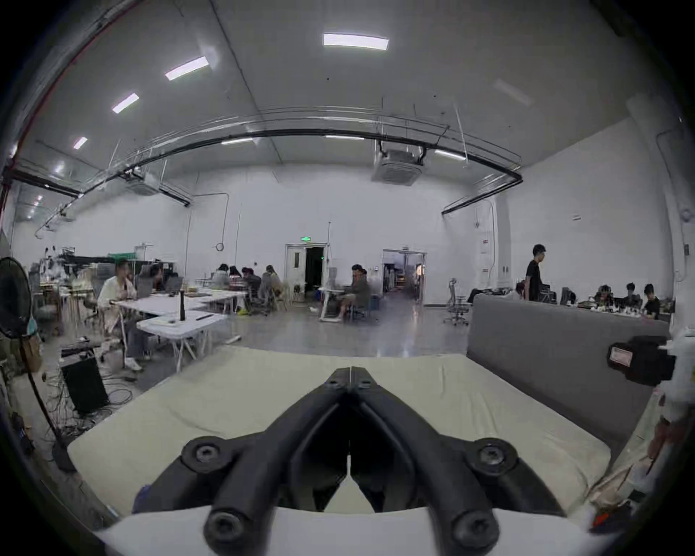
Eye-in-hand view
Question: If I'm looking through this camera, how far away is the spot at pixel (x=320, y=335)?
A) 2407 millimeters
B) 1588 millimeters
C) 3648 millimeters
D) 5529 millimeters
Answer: C) 3648 millimeters

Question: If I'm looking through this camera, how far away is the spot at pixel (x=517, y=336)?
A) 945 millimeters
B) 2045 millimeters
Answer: A) 945 millimeters

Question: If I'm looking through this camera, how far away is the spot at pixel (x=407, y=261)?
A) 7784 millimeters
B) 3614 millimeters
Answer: A) 7784 millimeters

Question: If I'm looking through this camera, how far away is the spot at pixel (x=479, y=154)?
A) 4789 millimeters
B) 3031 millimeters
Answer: A) 4789 millimeters

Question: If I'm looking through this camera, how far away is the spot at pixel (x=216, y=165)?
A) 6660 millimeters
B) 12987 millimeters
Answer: A) 6660 millimeters

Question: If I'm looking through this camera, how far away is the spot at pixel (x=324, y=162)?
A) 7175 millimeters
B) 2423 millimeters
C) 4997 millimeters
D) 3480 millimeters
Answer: A) 7175 millimeters

